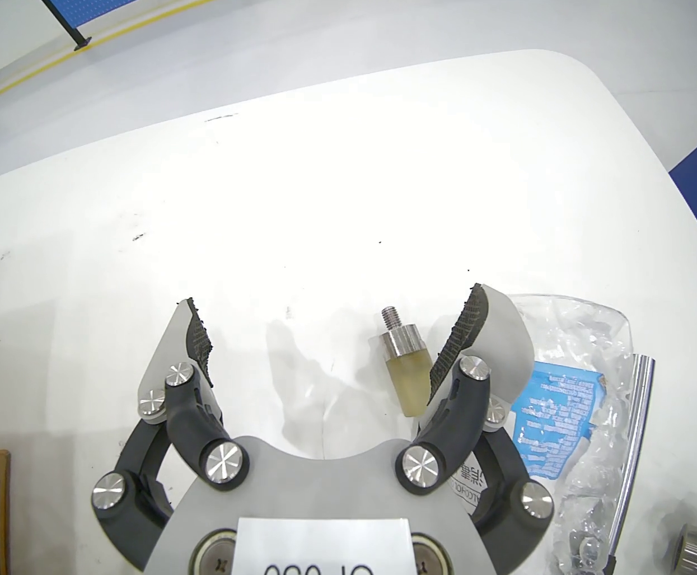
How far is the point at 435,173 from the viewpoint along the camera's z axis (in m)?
0.210

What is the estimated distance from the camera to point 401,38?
1.260 m

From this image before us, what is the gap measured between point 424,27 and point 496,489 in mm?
1854

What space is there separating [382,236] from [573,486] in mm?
163

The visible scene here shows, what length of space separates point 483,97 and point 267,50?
1.675 meters

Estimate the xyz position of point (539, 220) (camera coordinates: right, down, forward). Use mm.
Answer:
(134, -47, 189)

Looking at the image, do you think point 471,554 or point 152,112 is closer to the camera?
point 471,554

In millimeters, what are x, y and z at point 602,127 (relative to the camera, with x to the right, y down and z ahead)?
(212, -132, 211)

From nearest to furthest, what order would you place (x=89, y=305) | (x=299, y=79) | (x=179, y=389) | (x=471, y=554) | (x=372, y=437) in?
(x=471, y=554) → (x=179, y=389) → (x=372, y=437) → (x=89, y=305) → (x=299, y=79)

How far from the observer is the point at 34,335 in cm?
20.2

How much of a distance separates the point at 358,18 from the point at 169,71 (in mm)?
1109

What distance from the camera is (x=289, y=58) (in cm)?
130.8

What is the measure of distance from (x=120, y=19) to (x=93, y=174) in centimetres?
269.5

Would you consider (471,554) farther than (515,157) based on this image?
No

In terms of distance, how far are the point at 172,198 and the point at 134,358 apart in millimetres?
140

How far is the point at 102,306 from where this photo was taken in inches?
8.01

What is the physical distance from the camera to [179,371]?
80 mm

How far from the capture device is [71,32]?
1581mm

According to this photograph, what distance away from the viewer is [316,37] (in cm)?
134.0

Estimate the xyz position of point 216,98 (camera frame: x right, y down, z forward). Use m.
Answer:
(-0.671, -0.953, 1.272)

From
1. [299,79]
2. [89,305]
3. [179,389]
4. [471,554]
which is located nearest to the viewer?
[471,554]

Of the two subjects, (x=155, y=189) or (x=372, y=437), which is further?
(x=155, y=189)

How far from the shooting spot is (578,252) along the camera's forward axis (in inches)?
7.05
